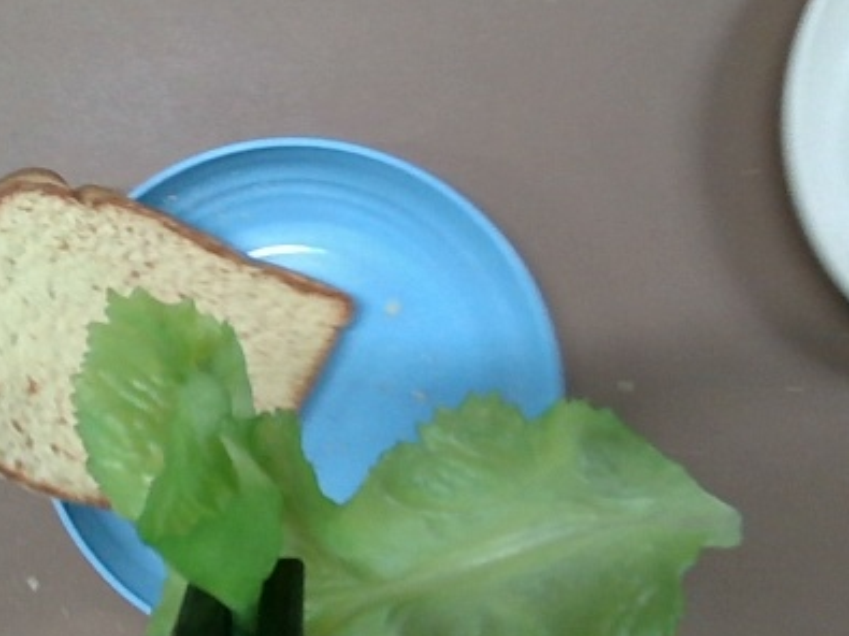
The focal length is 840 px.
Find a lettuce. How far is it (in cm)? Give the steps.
Position in the image: (512, 551)
Opposite edges: (88, 446), (682, 596)
Apparent size = √((682 − 88)² + (596 − 446)²) = 613 px
Real size ≈ 12.0 cm
Distance = focal length × real size ÷ apparent size = 840 × 12.0 ÷ 613 = 16.4 cm
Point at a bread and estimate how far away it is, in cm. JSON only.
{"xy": [16, 282], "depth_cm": 28.8}
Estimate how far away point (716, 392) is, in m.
0.33
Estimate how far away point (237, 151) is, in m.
0.30
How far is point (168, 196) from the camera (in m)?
0.32
